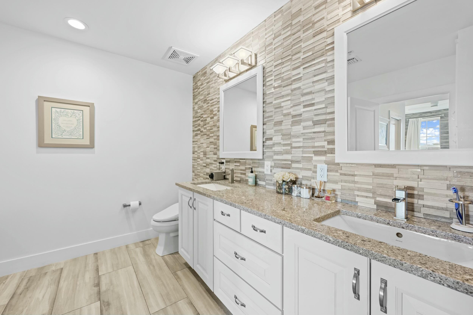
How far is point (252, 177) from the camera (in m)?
1.79
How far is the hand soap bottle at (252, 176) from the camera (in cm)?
182.7
